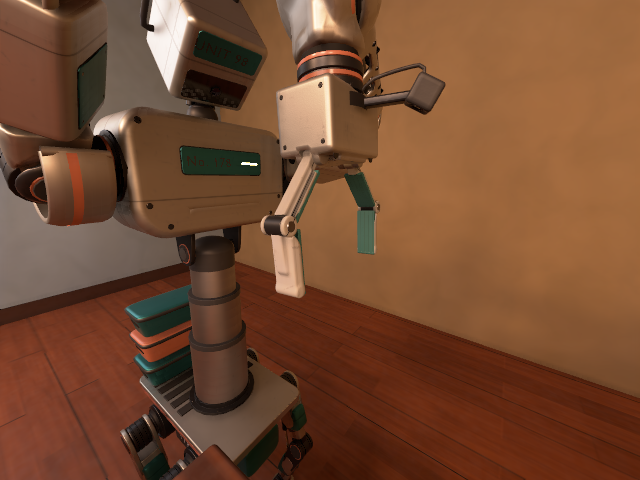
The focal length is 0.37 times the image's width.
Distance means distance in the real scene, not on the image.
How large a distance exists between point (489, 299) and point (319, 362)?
4.314 feet

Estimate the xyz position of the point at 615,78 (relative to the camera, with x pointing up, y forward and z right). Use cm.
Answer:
(84.7, 135.2, 155.0)

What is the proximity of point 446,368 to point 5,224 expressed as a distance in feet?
11.30

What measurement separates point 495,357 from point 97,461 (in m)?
2.34

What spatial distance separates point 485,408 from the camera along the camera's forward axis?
1.43 m

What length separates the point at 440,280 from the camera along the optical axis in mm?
2069

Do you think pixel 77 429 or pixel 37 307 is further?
pixel 37 307

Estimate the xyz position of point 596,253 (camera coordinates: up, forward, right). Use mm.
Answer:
(-79, 1517, 1628)

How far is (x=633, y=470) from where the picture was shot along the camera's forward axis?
114.5 centimetres

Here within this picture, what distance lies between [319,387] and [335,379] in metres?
0.12

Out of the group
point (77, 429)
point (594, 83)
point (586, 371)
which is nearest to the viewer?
point (77, 429)

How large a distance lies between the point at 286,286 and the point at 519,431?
1772 millimetres

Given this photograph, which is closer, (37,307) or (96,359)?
(96,359)

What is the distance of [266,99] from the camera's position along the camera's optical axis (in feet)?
9.11

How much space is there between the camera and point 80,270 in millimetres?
2414

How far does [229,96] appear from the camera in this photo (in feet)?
1.97

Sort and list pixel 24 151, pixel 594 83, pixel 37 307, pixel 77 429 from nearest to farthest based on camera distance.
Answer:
pixel 24 151 < pixel 77 429 < pixel 594 83 < pixel 37 307

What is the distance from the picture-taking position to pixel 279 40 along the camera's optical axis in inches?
99.81

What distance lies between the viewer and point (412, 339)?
2.02 meters

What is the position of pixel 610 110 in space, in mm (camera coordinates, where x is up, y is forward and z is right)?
(695, 1383, 1558)

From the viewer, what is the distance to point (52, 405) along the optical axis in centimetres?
138.5

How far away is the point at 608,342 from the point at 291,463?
1960mm

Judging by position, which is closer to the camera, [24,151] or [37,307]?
[24,151]
